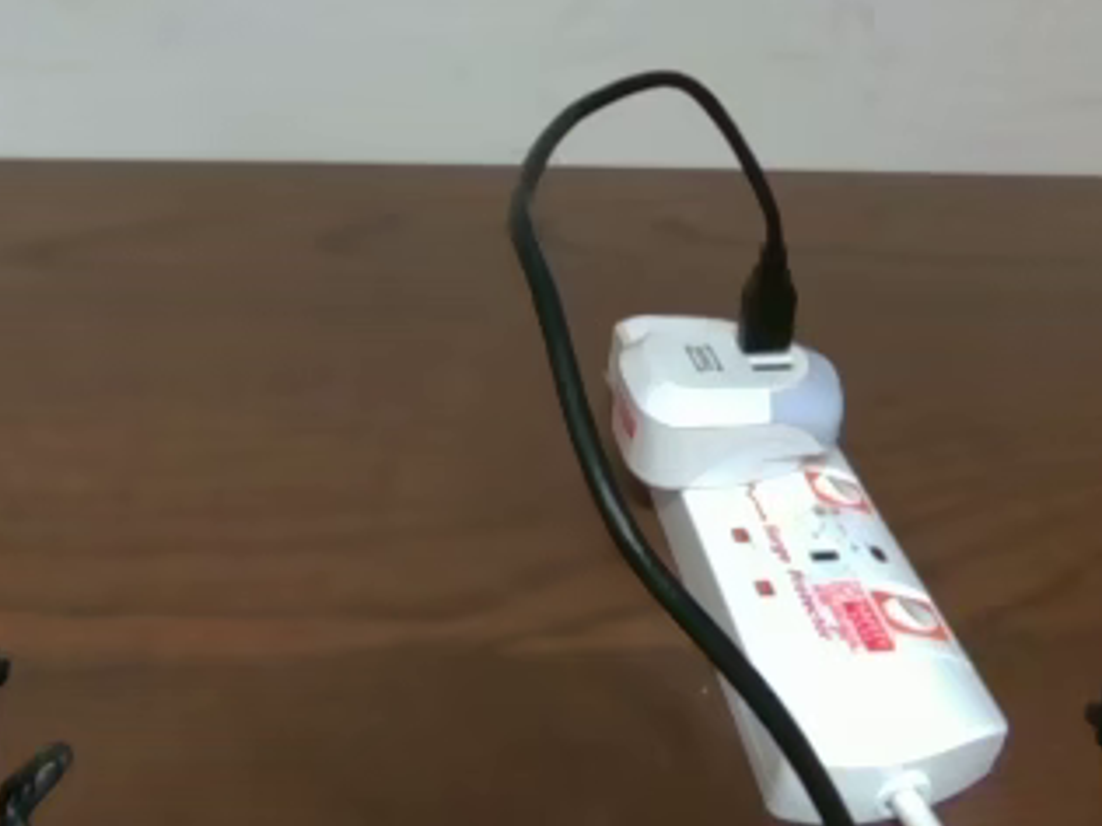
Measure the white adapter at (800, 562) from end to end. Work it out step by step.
Physical size ~ 15.5 cm
Opposite edges: (682, 320), (913, 792)
Size in pixels = sqrt((913 - 682)**2 + (792 - 320)**2) = 525 px
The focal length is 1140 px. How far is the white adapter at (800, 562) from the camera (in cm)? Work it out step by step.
Depth = focal length * physical size / size in pixels = 1140 * 15.5 / 525 = 33.7 cm
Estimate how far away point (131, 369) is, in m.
0.440
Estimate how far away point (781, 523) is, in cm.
34.5
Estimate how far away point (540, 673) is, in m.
0.322
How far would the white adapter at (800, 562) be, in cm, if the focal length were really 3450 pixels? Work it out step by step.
Depth = focal length * physical size / size in pixels = 3450 * 15.5 / 525 = 101.9 cm
